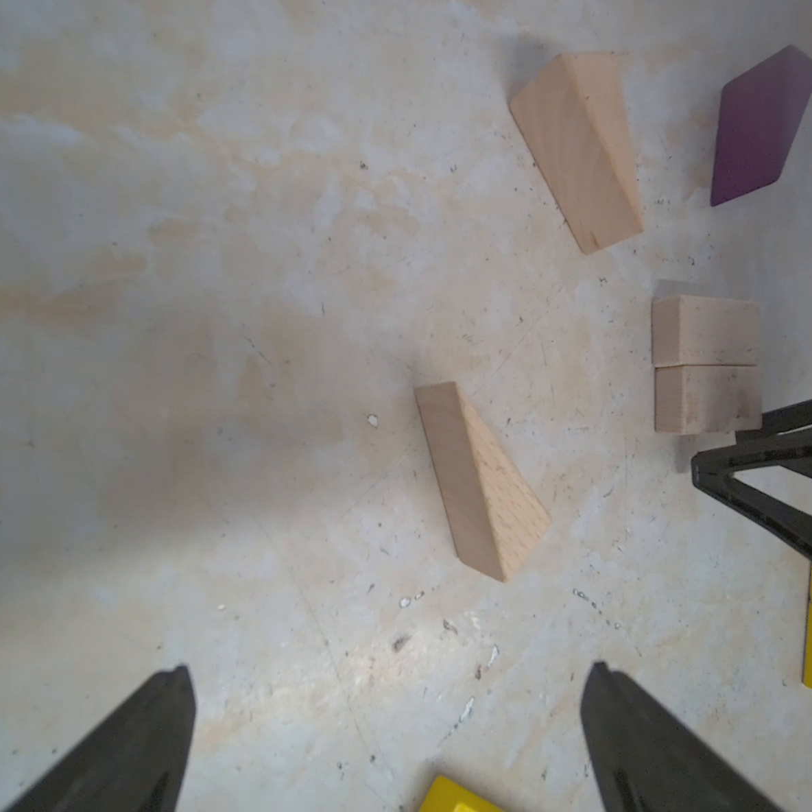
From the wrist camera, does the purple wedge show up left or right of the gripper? right
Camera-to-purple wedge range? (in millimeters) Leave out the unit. 207
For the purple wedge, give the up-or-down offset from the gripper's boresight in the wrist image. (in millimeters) up 104
